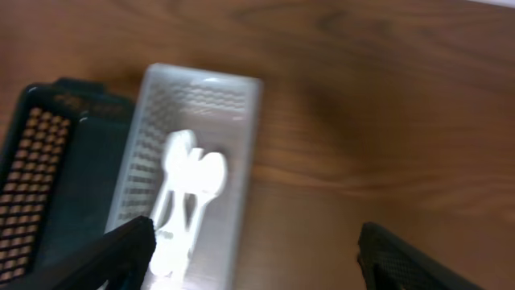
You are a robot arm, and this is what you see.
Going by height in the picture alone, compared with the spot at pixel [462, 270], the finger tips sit higher.
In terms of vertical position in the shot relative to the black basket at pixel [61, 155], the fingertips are further down.
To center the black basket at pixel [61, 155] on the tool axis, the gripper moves 25.4 centimeters left and 8.3 centimeters down.
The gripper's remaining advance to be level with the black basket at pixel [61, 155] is 22.7 centimeters.
